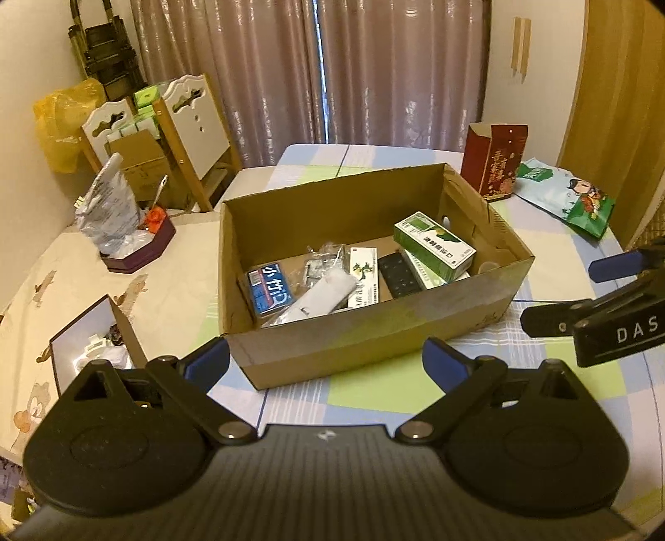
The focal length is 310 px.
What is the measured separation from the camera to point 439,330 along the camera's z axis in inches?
13.45

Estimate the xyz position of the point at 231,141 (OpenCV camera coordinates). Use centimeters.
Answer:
(-46.5, -59.2, 129.1)

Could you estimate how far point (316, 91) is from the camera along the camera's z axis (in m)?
1.388

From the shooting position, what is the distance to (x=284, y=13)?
1.085m

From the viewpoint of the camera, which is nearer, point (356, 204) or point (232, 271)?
point (232, 271)

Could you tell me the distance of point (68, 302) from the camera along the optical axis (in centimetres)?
81.3

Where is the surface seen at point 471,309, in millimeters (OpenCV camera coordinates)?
(157, 44, 326)

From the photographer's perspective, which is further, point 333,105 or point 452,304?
point 333,105

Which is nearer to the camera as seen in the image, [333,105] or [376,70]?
[376,70]

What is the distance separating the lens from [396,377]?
34.8 centimetres

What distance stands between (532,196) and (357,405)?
1.837 feet

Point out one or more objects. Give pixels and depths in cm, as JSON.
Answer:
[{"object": "blue packet", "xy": [268, 291], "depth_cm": 40.9}, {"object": "red paper bag", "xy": [495, 160], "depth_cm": 48.9}, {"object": "small open box", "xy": [95, 337], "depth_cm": 67.6}, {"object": "green snack pouch", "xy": [569, 199], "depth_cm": 49.4}, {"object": "open cardboard box", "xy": [365, 345], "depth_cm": 31.5}, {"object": "black remote", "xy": [399, 274], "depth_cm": 44.2}]

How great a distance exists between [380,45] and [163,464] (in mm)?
1628

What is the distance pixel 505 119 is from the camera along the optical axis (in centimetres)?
103.4

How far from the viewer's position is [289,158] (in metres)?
0.717

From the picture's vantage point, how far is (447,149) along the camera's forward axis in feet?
5.004

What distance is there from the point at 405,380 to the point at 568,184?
0.554 metres

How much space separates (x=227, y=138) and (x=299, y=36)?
24.57 inches
